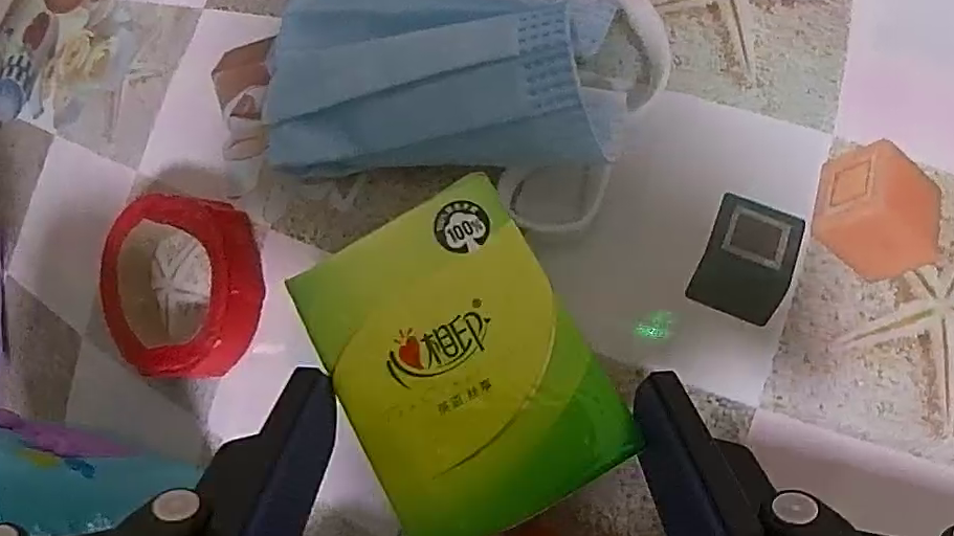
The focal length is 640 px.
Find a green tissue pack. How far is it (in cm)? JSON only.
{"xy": [480, 406], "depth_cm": 11.0}
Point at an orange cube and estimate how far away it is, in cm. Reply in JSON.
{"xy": [875, 203], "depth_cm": 12.2}
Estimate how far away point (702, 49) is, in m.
0.143
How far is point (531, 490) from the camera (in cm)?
10.6
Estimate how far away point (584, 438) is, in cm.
10.7
